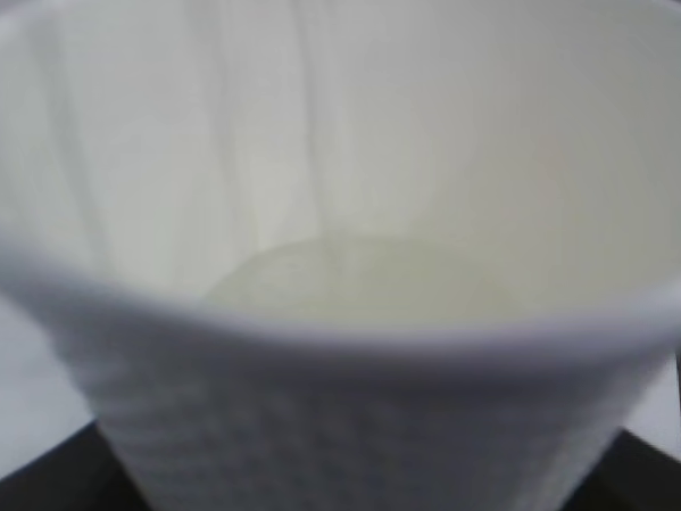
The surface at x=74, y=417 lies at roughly 30.1 centimeters from the camera.
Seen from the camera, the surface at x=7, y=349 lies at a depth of 33.8 centimeters.
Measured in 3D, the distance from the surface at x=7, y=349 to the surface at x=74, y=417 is 7.4 centimeters.
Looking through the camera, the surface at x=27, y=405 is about 30.7 centimeters away.
